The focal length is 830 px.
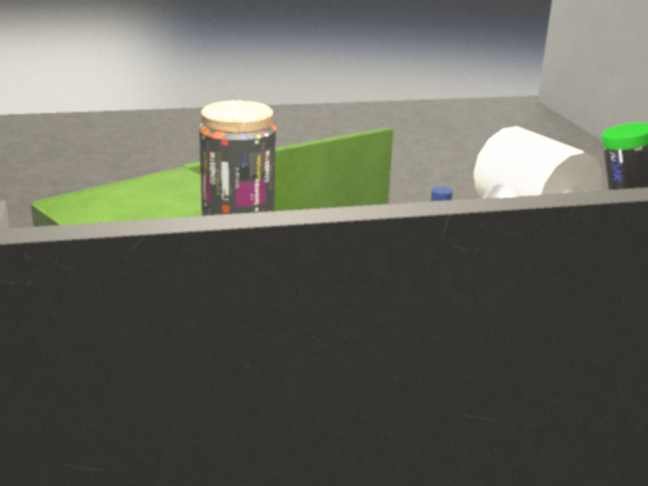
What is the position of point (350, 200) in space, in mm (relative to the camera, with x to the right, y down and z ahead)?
(43, -70, 1374)

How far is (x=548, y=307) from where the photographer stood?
0.522 m

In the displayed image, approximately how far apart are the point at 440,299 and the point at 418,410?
0.080 meters

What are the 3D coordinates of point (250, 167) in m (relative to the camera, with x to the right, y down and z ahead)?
(-0.077, -0.080, 0.872)

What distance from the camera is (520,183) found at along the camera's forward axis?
1.009m

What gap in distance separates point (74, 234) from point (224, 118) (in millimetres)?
439

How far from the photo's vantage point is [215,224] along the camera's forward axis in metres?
0.452

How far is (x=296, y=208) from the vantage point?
1.313 metres

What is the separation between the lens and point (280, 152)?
49.45 inches

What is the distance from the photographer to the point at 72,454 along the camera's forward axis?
481 millimetres

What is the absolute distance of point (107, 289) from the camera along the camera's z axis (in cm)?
44.4

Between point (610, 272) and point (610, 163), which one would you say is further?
point (610, 163)

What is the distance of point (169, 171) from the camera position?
115.0 cm

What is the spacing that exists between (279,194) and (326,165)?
3.68 inches

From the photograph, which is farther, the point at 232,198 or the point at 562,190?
the point at 562,190

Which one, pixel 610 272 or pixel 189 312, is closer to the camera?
pixel 189 312

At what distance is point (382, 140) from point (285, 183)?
0.194m
